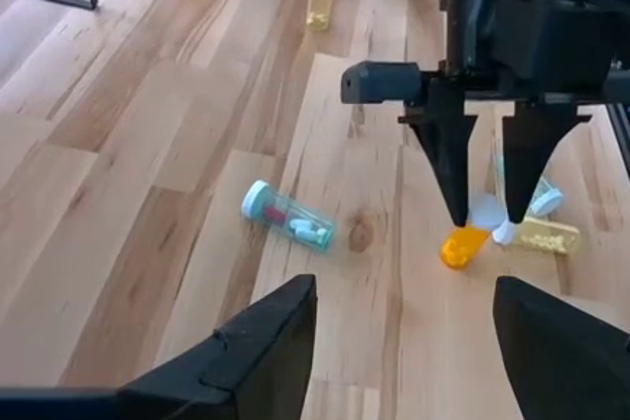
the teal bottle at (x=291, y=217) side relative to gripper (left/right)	Left.
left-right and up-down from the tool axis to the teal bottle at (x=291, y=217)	Left by 0.068m / down by 0.058m.
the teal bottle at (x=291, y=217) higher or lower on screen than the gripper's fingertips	Higher.
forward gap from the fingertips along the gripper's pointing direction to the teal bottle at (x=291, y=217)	0.217m.
